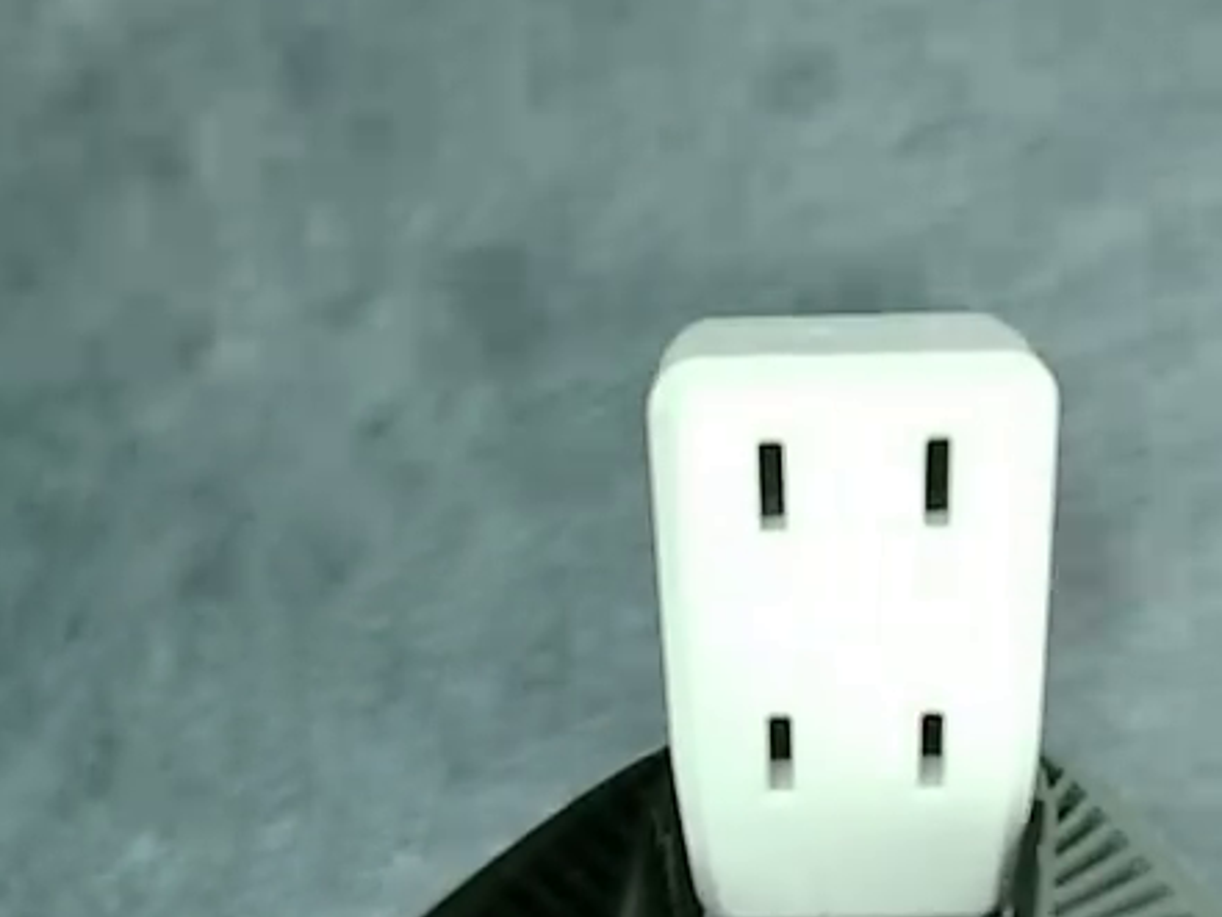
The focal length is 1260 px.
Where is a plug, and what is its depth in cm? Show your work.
Location: (852, 464)
Edges: (663, 635), (1043, 635)
Size in the image = 1043 - 663 = 380 px
Actual size ≈ 3.1 cm
Depth = focal length · actual size / size in the image = 1260 · 3.1 / 380 = 10.3 cm
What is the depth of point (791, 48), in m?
0.10
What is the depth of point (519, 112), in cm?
10.3
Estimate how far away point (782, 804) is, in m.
0.11
